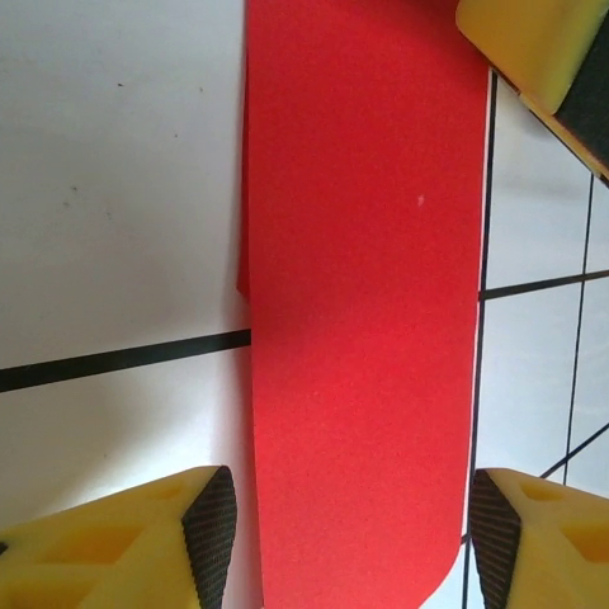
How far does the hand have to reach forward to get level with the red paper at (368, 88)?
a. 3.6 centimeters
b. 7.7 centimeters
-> b
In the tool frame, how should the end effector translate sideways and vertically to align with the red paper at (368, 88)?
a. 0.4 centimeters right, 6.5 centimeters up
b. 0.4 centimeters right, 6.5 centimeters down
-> a
